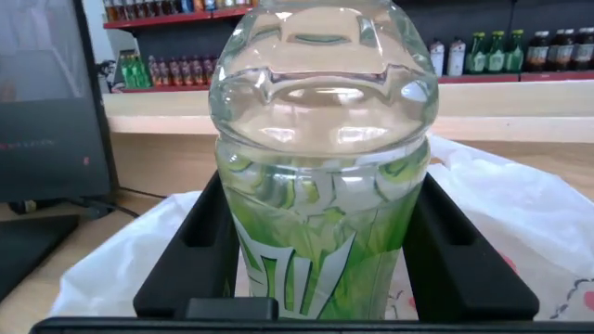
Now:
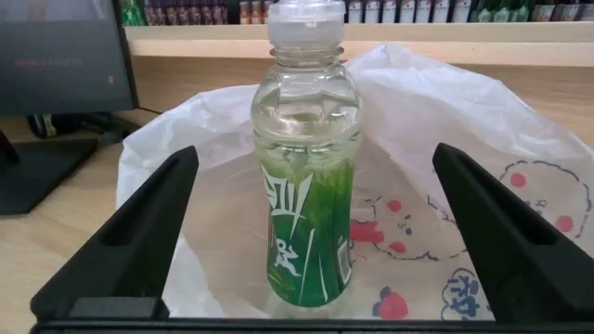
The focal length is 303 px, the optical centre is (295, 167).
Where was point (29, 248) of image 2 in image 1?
out of view
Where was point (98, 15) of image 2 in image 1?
[74, 93]
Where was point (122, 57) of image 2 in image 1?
[100, 138]
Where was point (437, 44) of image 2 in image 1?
[461, 119]
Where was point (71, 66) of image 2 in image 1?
[41, 148]
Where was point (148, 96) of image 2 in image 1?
[137, 165]
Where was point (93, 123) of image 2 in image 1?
[77, 196]
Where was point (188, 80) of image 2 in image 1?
[179, 149]
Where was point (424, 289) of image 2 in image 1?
out of view
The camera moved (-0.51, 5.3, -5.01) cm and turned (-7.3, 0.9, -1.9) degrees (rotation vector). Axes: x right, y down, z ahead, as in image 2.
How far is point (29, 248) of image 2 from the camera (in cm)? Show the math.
Match in image 1: out of view, so can't triangulate
Depth by eye ≈ 33.5 cm
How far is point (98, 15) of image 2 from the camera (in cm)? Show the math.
Match in image 1: (74, 93)
Lens distortion: small
Without the rotation = (74, 93) rotated by (7.3, -0.9, 1.9) degrees = (60, 41)
Shift in x = 60 - 98 = -38 px
Pixels from centre = 60 - 295 = -235 px
Depth = (focal length * move right - pixels from centre * move ahead) / shift = (303 * (-0.51) - (-235) * (-5.01)) / (-38) = (-154.53 - 1177.35) / (-38) = -1331.88 / (-38) = 35.0 cm
